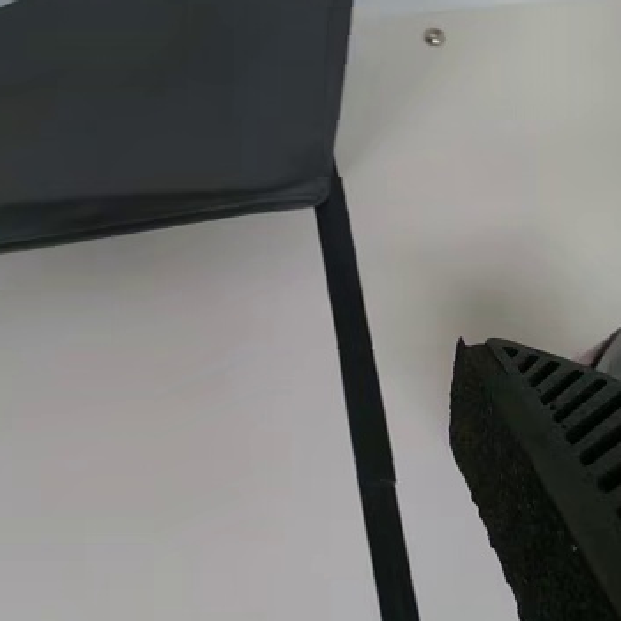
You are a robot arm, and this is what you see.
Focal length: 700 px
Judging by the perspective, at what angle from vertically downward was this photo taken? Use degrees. 20°
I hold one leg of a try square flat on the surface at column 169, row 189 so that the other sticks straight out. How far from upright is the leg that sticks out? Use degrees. 87°
